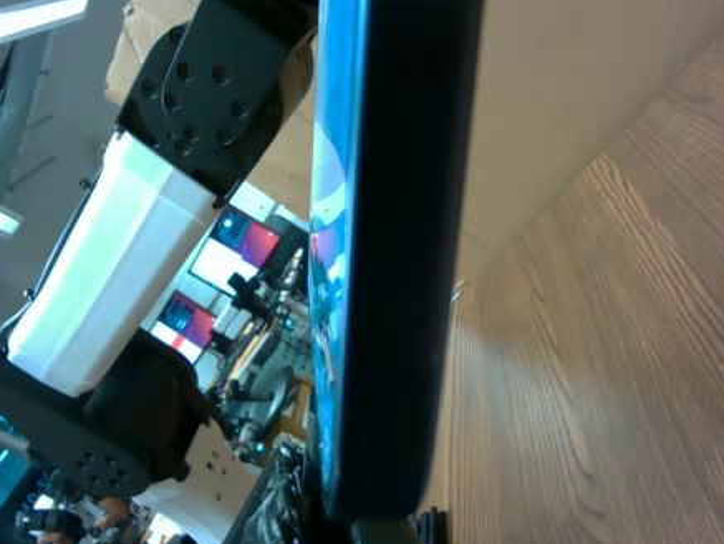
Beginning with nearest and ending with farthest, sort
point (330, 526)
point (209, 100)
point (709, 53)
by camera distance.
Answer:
point (330, 526) < point (209, 100) < point (709, 53)

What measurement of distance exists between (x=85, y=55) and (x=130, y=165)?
173.28 inches

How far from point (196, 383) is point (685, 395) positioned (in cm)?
39.2

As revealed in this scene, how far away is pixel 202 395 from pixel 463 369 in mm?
459

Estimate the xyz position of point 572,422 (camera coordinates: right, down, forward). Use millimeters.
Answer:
(207, 148, 535)

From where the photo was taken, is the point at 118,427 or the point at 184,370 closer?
the point at 118,427

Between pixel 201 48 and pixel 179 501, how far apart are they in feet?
0.987

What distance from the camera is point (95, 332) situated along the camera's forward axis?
29.1 centimetres

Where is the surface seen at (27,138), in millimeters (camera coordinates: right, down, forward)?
(-2750, -1097, 4289)

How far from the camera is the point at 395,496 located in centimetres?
6.4

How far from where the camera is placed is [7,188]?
4336 millimetres

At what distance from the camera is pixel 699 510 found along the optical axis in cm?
38.3

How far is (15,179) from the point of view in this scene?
14.728 ft

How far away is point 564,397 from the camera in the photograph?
564mm

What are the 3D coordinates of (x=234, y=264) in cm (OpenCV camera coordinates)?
(-94.3, -5.4, 393.5)

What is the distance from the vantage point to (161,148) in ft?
0.743

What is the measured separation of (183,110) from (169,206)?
0.160ft

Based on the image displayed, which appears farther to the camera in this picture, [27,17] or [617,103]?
[27,17]

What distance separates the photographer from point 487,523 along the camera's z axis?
55.5 cm

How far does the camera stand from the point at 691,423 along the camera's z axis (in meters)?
0.426

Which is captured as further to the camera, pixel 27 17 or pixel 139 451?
pixel 27 17

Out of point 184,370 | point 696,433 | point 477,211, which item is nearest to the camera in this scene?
point 184,370

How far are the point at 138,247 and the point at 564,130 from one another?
0.690m
